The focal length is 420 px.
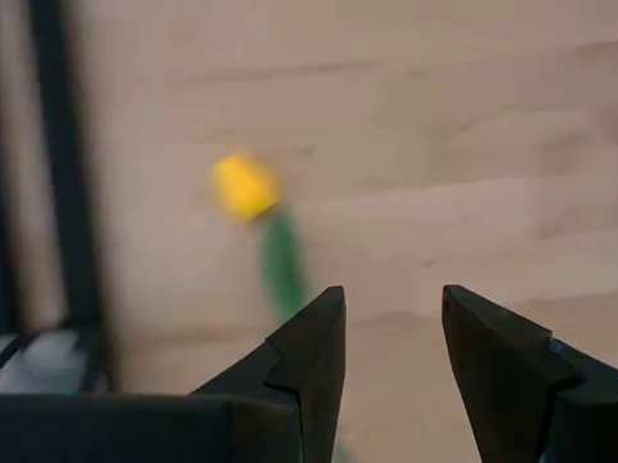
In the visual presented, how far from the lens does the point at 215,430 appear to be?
1.43 inches

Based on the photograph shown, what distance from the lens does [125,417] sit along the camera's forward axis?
0.037 m

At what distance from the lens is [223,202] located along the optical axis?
307 mm

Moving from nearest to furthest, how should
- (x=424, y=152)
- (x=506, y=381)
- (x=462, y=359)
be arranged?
1. (x=506, y=381)
2. (x=462, y=359)
3. (x=424, y=152)

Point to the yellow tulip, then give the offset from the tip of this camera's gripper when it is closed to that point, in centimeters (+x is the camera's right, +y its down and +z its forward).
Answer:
(243, 187), offset (-6.7, -5.2, 19.4)

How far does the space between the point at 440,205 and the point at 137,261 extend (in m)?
0.223

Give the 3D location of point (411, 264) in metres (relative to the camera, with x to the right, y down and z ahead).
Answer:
(0.077, 0.024, 0.304)

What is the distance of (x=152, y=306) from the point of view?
0.311 meters

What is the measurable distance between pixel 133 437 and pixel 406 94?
0.299m

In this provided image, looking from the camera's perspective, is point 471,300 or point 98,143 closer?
point 471,300

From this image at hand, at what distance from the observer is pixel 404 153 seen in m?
0.301

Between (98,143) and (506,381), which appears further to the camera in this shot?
(98,143)

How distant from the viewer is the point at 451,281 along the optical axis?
304mm

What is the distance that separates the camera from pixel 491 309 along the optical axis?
3.31 inches

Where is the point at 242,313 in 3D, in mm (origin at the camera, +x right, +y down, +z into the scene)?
(-47, 59, 310)

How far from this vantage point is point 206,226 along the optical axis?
0.308 m

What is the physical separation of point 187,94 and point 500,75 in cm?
22.7

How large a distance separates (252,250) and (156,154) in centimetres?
9.5
